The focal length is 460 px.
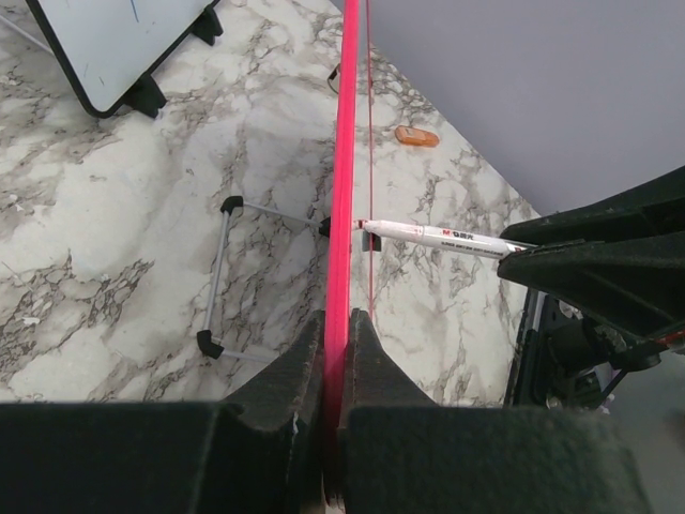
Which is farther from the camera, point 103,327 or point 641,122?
point 641,122

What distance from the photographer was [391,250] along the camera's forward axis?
0.539m

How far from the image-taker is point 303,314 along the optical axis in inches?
16.89

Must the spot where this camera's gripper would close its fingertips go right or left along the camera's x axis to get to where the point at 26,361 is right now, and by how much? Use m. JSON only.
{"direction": "left", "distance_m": 0.198}

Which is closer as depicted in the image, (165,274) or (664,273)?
(664,273)

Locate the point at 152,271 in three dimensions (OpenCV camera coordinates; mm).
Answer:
(-149, 11, 370)

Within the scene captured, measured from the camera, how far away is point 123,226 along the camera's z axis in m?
0.375

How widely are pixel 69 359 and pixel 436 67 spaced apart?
2.243 ft

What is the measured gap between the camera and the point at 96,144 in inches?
15.60

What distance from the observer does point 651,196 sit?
0.624 ft

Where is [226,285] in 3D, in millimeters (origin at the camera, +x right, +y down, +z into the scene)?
(-99, 24, 400)

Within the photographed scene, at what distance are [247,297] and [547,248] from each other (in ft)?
0.884

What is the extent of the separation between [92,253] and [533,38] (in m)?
0.661

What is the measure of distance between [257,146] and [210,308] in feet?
0.655

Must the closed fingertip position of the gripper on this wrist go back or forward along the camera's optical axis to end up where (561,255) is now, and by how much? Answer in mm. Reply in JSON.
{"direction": "forward", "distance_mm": 51}

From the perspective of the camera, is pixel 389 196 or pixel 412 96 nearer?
pixel 389 196

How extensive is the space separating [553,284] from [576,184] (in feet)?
2.162

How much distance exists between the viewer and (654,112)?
0.670 meters

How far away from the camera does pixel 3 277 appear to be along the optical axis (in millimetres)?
312

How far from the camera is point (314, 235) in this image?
0.484 metres

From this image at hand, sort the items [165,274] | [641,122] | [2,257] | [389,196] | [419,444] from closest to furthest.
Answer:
[419,444] → [2,257] → [165,274] → [389,196] → [641,122]

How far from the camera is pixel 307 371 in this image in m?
0.093

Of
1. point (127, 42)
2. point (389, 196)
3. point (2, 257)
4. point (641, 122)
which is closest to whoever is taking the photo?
point (2, 257)

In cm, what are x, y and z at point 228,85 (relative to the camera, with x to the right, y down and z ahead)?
(-12.6, -19.0, 51.9)

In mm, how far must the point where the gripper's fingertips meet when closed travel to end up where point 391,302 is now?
356

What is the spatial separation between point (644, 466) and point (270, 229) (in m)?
0.602

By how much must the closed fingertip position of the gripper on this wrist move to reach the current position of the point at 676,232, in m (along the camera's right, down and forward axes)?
(0.133, -0.030, 0.028)
